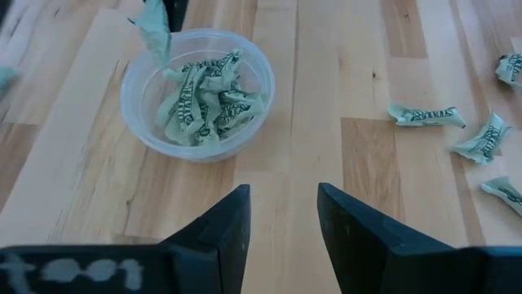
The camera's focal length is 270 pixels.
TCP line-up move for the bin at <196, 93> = left by 5.8cm, then up by 2.9cm
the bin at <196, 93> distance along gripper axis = 9.2cm
